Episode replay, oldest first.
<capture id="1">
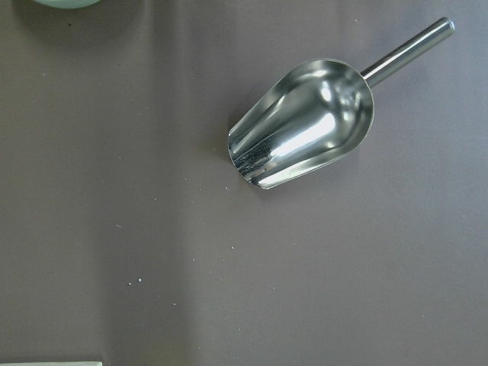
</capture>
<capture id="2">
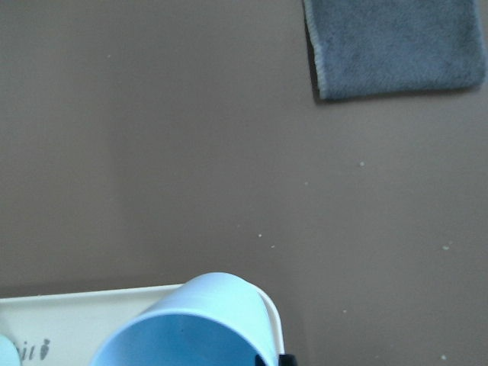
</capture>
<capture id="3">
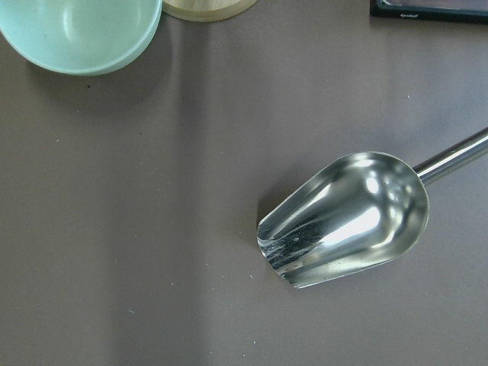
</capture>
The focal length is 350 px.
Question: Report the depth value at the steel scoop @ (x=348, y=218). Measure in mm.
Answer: Its depth is about 310 mm.

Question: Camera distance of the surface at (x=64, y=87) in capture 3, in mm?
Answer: 330 mm from the camera.

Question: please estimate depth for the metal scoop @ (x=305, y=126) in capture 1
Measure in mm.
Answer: 350 mm, roughly.

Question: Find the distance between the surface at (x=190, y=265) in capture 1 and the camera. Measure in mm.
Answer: 371 mm, roughly.

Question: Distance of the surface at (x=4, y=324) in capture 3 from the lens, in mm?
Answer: That's 334 mm.

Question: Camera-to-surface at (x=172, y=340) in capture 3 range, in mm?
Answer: Roughly 336 mm.

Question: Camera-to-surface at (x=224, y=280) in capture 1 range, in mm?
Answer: 372 mm or so.

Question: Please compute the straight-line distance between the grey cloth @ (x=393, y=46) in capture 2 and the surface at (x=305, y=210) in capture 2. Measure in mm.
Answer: 141 mm

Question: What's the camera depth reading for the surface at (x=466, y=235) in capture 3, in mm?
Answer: 335 mm, roughly.

